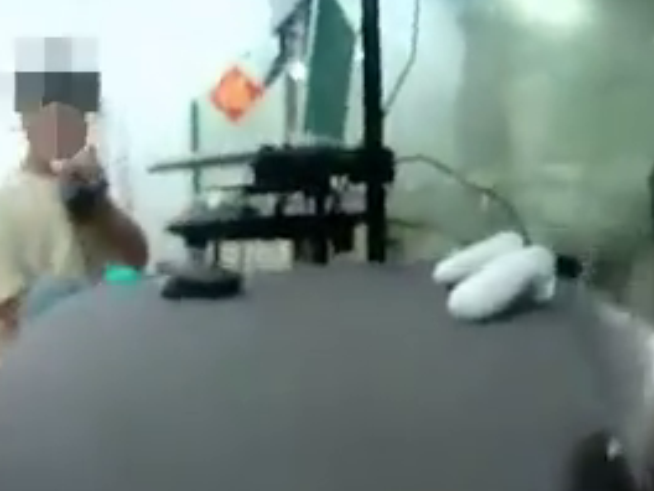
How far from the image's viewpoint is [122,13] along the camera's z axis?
3275mm

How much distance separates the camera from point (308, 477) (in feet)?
0.679

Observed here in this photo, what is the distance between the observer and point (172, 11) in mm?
3334

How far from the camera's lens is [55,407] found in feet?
0.920

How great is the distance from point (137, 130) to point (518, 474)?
12.547 ft

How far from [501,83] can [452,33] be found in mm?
235

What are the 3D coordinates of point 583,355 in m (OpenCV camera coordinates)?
(0.178, 0.074, 0.325)

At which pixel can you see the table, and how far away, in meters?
[216, 420], 0.265 meters

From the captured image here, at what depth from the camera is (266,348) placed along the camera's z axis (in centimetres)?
38.3

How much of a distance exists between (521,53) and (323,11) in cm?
38.0

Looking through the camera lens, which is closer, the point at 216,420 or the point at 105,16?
the point at 216,420

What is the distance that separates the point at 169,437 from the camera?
0.808 feet

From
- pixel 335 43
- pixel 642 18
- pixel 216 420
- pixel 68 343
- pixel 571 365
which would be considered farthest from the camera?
pixel 335 43

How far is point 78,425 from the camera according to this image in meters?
0.258

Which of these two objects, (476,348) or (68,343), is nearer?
(476,348)

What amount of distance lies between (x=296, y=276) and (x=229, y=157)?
230 mm

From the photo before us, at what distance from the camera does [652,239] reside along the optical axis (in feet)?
1.969

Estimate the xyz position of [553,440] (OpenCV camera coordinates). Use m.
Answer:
(0.109, 0.092, 0.220)
